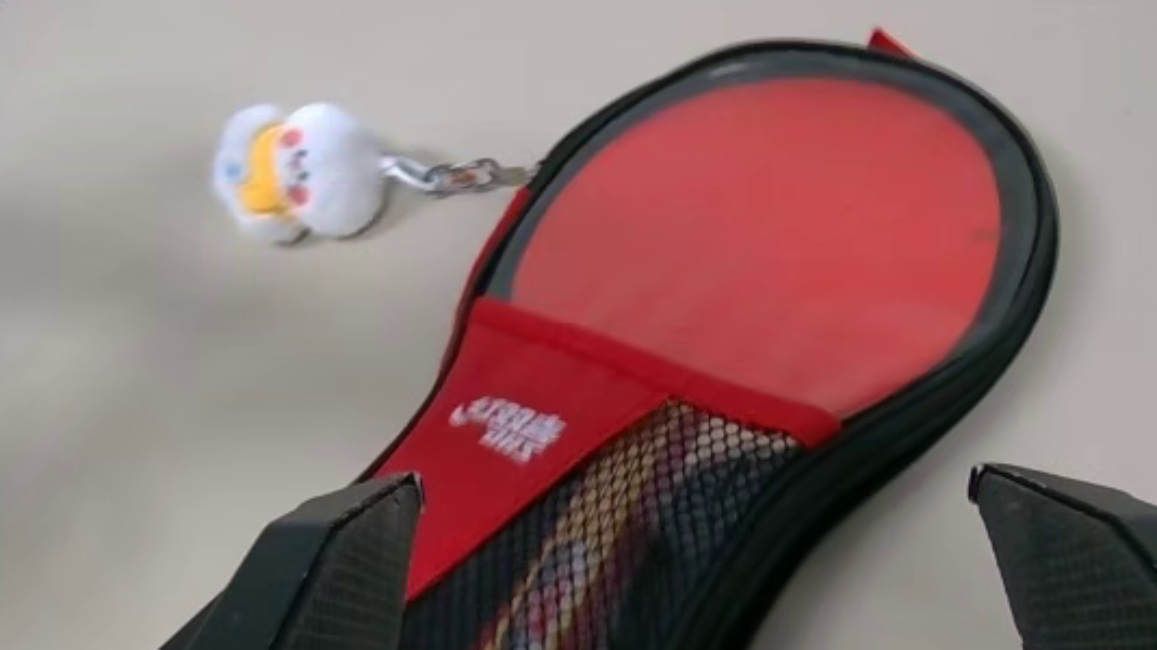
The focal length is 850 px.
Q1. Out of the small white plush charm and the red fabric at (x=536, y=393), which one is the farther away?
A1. small white plush charm

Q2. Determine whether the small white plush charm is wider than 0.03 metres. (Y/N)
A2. Y

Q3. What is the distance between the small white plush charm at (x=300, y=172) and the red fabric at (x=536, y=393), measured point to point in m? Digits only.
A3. 0.145

